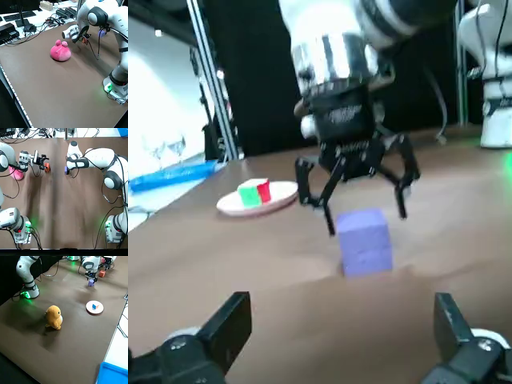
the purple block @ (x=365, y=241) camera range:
14 inches
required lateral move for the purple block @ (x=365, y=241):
right
